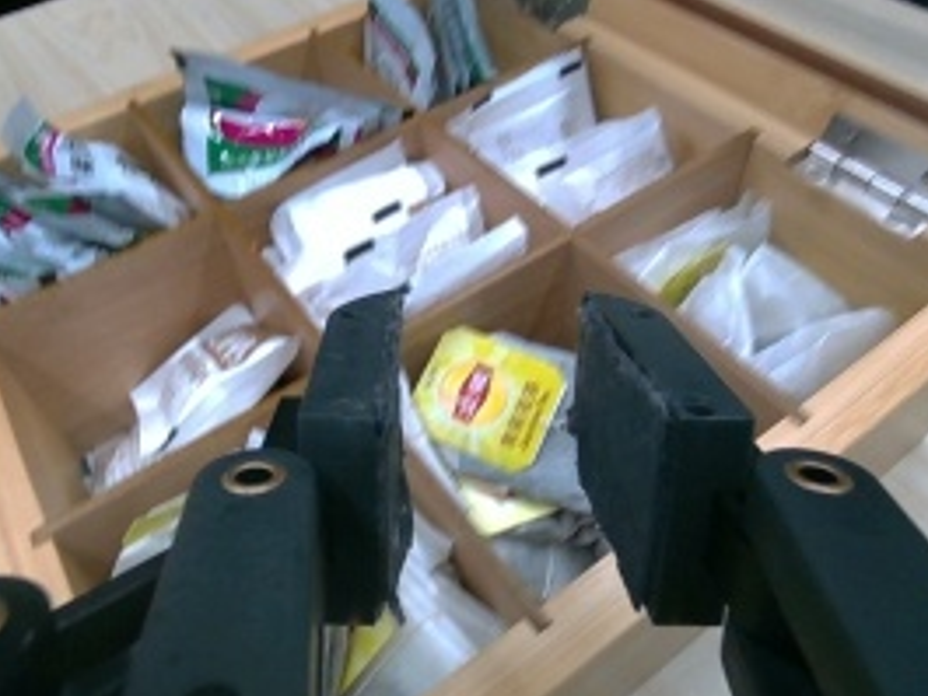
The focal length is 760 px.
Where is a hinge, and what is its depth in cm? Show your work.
Pixel: (873, 173)
Edge pixels: (861, 208), (894, 142)
Apparent size = sqrt((894 - 861)^2 + (208 - 142)^2) = 74 px
True size ≈ 2.0 cm
Distance from the camera = focal length * true size / apparent size = 760 * 2.0 / 74 = 20.5 cm
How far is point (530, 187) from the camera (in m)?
0.226
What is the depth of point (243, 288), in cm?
22.7
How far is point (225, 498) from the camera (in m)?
0.067
